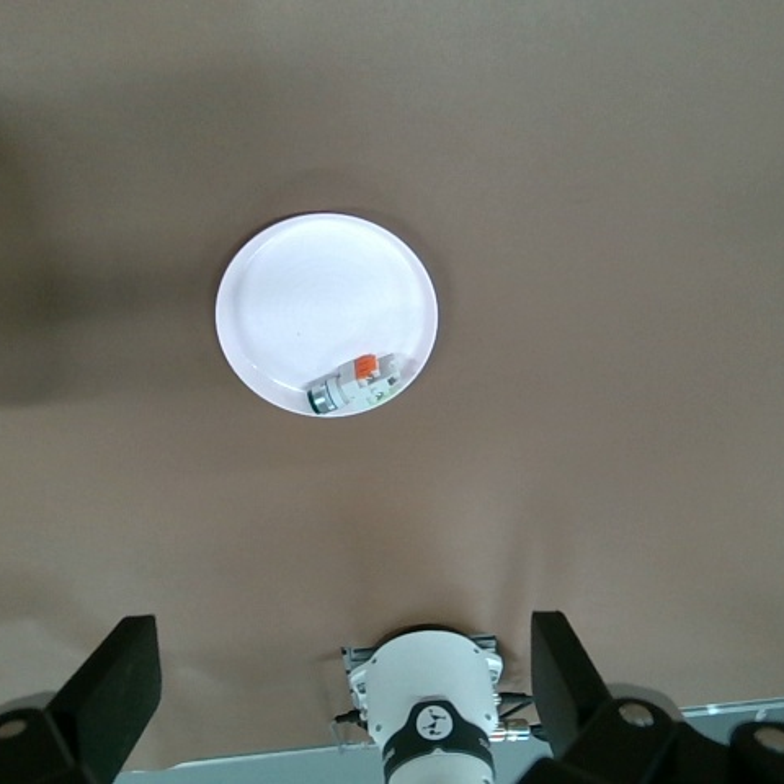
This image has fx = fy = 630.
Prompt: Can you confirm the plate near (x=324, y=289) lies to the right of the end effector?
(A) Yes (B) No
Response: (B)

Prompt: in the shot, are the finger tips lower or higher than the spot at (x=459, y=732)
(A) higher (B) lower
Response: (A)

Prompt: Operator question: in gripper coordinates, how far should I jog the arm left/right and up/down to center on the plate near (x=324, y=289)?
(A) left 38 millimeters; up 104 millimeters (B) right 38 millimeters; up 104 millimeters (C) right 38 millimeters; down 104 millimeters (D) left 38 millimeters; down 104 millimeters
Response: (A)

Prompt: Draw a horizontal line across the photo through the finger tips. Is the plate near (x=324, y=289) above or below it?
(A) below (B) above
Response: (B)

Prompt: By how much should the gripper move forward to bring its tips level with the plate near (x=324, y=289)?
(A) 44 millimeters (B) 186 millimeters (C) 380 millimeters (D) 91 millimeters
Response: (C)

